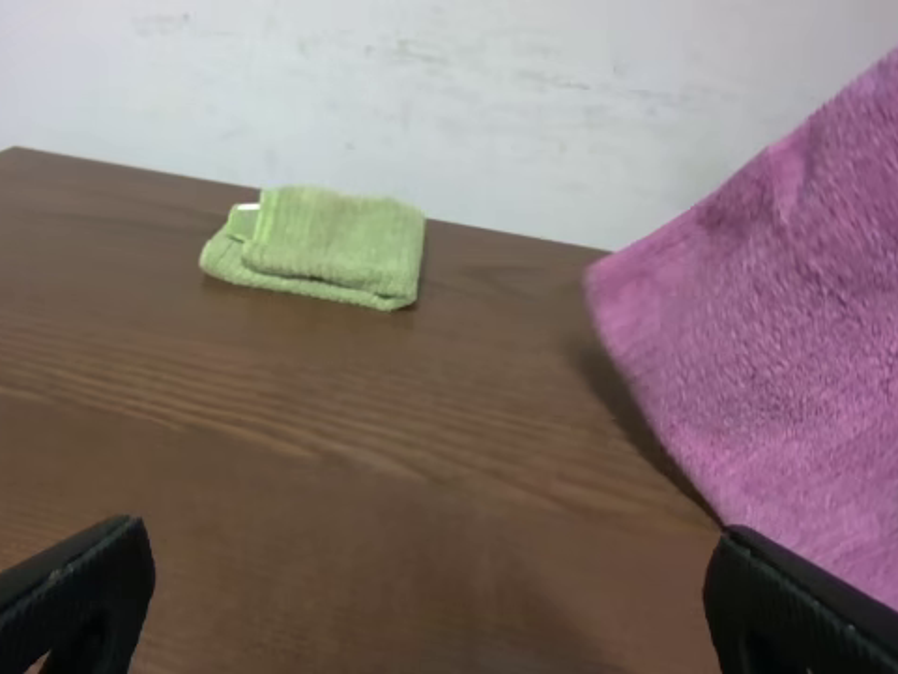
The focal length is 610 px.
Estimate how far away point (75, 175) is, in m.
0.615
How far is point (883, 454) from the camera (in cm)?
28.5
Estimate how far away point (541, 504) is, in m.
0.323
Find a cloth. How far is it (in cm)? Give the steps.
Pixel: (328, 244)
Edges: (225, 225), (420, 260)
Span in pixels = sqrt((420 - 225)**2 + (260 - 225)**2) = 198 px
Actual span ~ 16.0 cm
Depth = focal length * actual span / span in pixels = 610 * 16.0 / 198 = 49.3 cm
